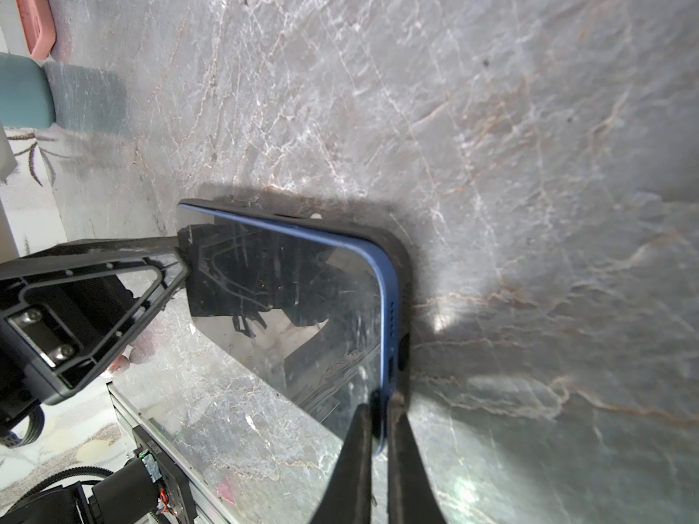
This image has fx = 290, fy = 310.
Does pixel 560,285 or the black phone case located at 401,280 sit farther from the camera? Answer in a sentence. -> The black phone case located at 401,280, it's more distant.
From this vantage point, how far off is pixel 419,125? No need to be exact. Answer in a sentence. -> It's about 8 centimeters away.
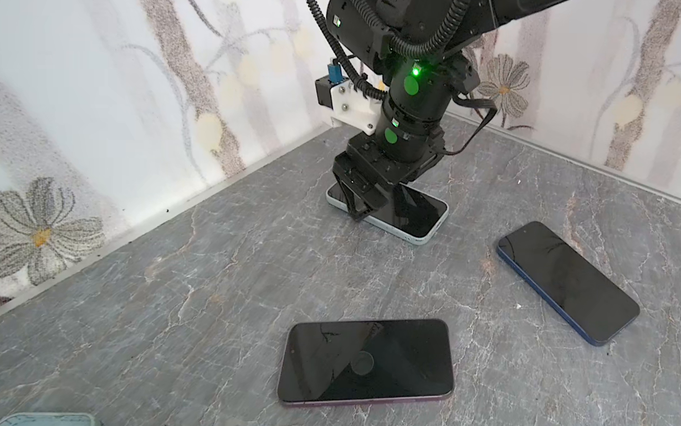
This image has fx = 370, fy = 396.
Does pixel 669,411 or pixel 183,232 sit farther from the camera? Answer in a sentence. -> Pixel 183,232, it's more distant.
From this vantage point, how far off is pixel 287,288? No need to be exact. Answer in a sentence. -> It's about 40 centimeters away.
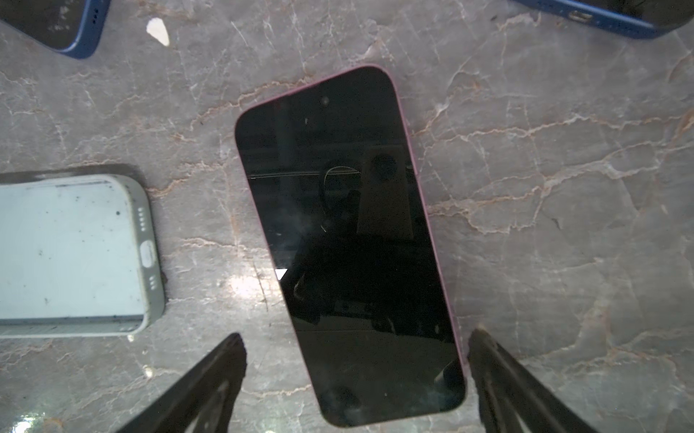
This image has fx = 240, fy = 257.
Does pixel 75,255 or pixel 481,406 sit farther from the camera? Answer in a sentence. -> Pixel 75,255, it's more distant.
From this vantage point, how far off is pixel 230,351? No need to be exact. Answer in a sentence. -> It's about 9 centimeters away.
